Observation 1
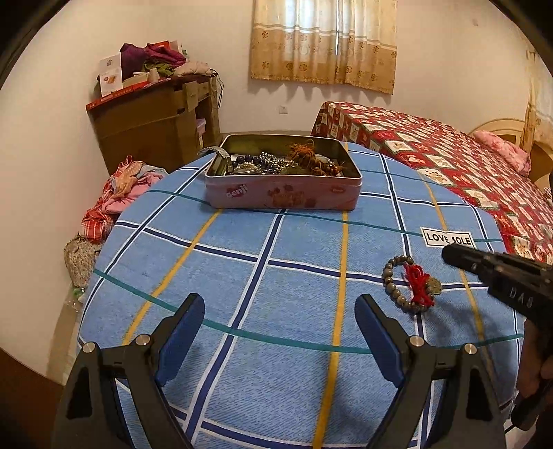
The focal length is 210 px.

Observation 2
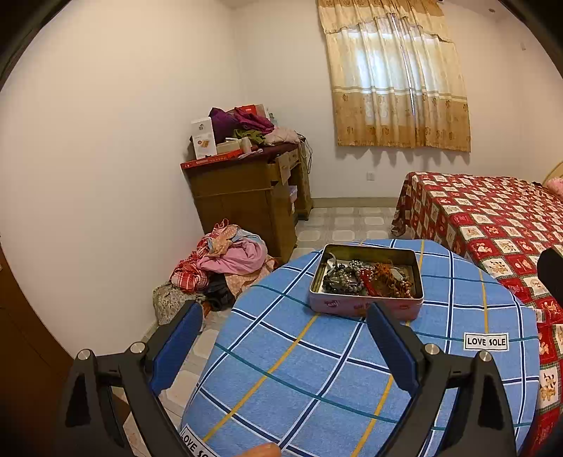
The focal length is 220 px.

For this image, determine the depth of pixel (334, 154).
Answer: 207.6 centimetres.
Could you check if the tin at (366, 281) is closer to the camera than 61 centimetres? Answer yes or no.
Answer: Yes.
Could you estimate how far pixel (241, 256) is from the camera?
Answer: 121.4 centimetres.
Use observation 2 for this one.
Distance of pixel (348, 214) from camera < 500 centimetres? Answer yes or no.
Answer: Yes.
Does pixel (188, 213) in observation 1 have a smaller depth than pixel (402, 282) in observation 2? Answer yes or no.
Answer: Yes.
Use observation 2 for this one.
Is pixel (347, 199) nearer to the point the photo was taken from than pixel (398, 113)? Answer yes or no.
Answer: No.
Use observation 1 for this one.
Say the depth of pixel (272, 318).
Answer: 16.1 centimetres.
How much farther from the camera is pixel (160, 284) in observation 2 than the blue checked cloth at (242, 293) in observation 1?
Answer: 92.2 centimetres.
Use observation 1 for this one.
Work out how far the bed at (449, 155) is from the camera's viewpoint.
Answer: 51.2 centimetres.
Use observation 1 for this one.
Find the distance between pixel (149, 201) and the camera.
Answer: 26.4 centimetres.
